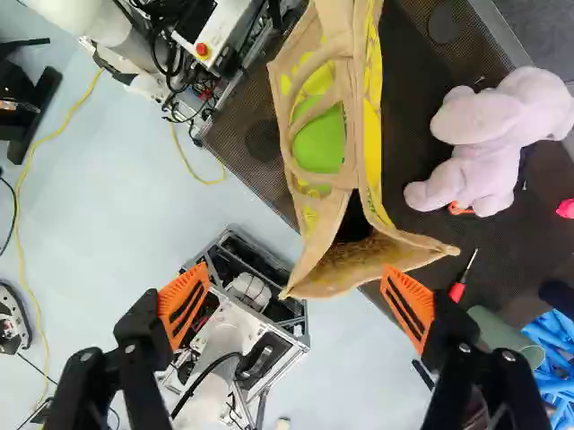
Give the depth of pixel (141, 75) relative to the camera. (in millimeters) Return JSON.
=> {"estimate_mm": 584}
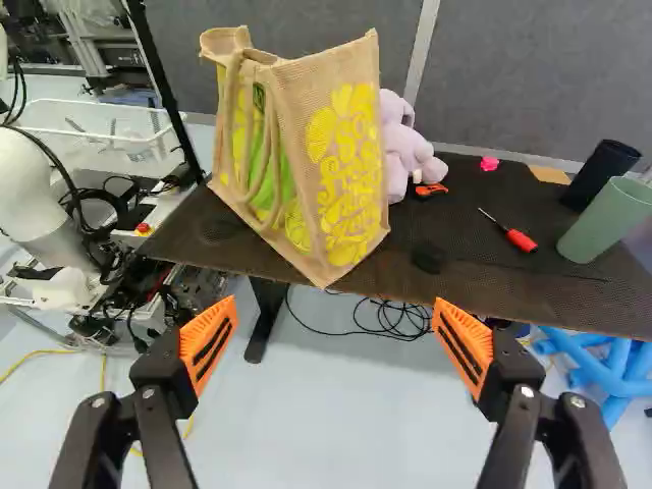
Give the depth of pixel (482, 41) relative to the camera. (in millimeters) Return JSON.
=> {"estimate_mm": 721}
